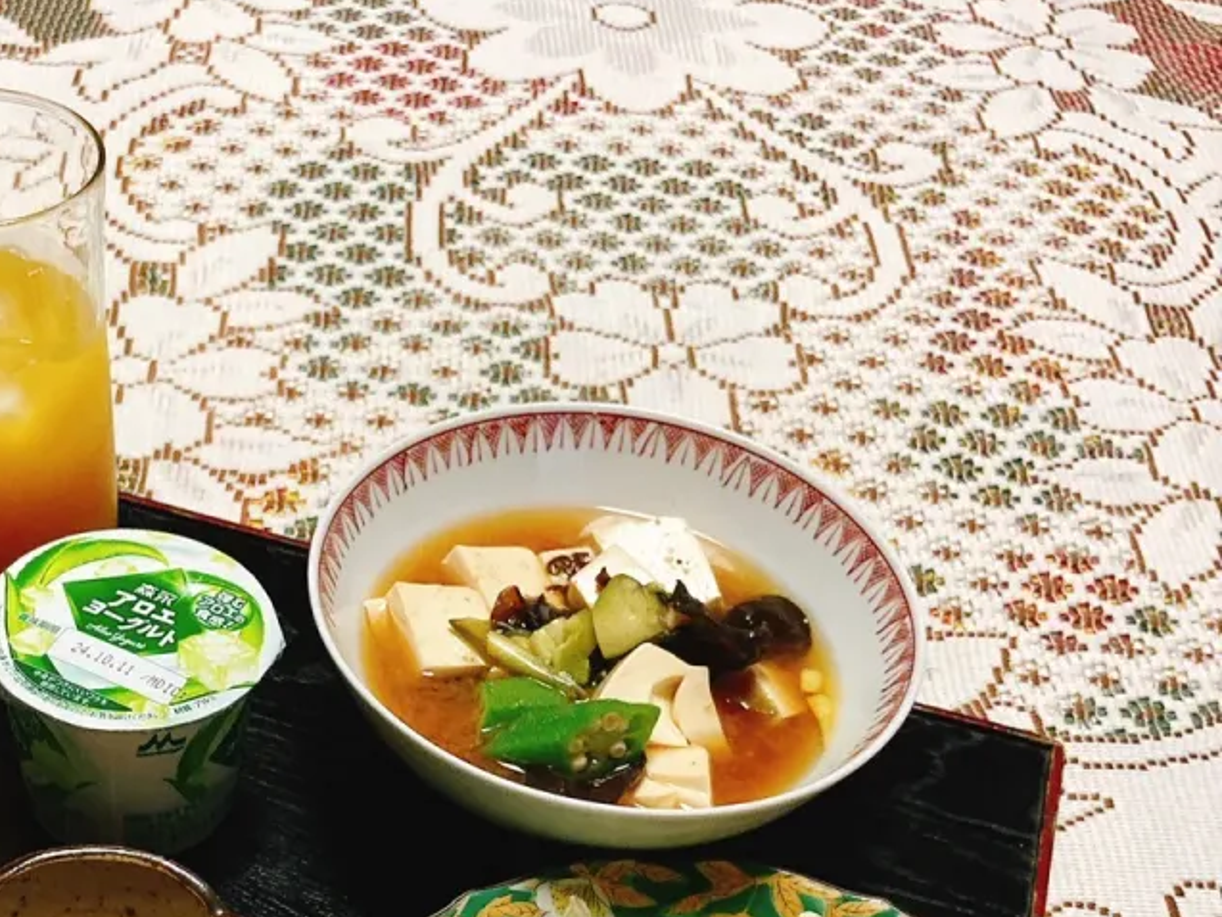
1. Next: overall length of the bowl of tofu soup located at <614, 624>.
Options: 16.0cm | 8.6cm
16.0cm
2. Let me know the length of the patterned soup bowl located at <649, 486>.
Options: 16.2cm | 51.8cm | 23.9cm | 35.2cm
16.2cm
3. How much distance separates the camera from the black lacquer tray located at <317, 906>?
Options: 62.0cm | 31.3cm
62.0cm
